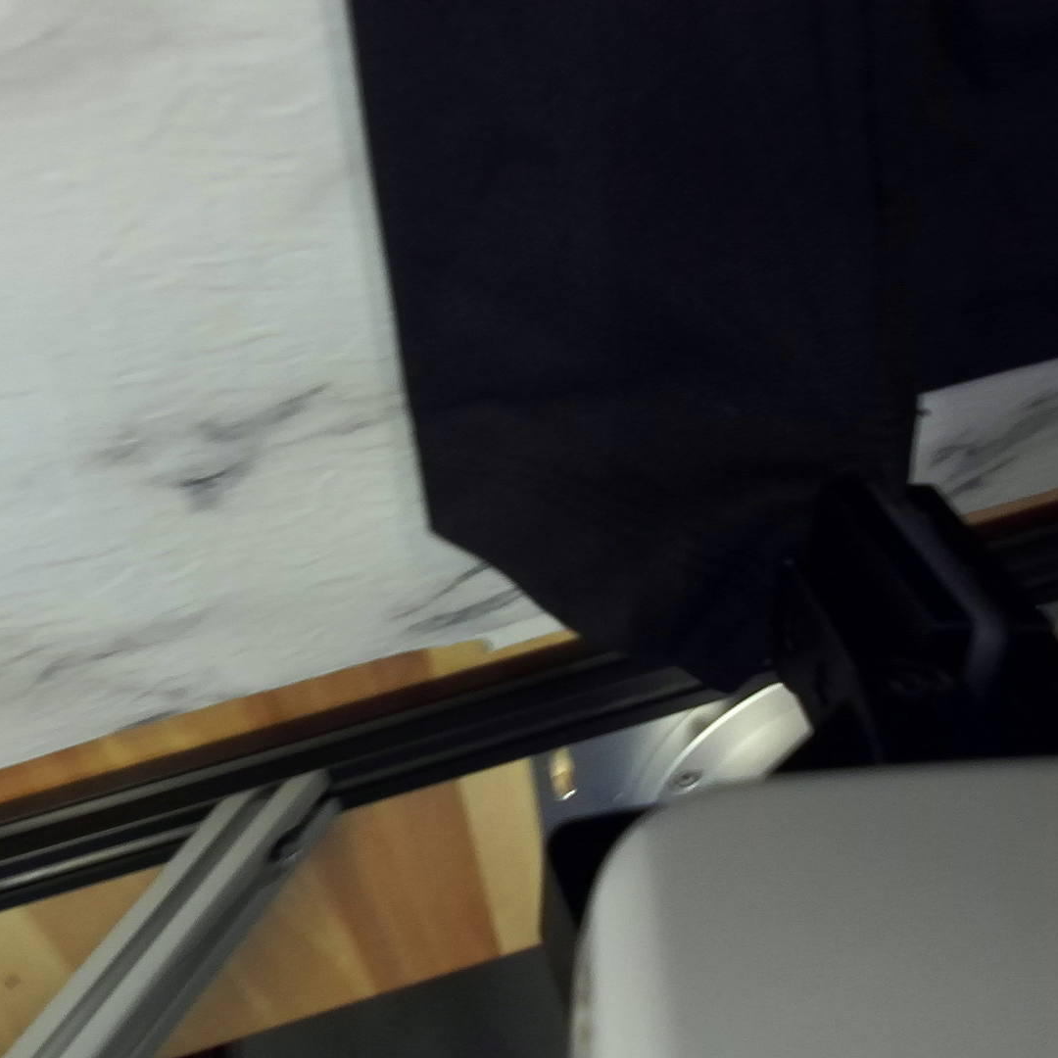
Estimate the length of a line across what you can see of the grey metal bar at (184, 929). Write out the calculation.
Physical span ≈ 2.6 cm
Edges: (143, 894), (224, 963)
Span in pixels = sqrt((224 - 143)^2 + (963 - 894)^2) = 106 px
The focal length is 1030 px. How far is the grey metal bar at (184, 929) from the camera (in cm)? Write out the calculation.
Distance = focal length * physical span / span in pixels = 1030 * 2.6 / 106 = 25.3 cm
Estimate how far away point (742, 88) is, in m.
0.190
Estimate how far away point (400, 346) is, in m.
0.213
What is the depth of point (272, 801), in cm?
26.6
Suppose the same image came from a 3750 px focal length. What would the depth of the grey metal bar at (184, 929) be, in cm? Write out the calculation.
Distance = focal length * physical span / span in pixels = 3750 * 2.6 / 106 = 92.0 cm
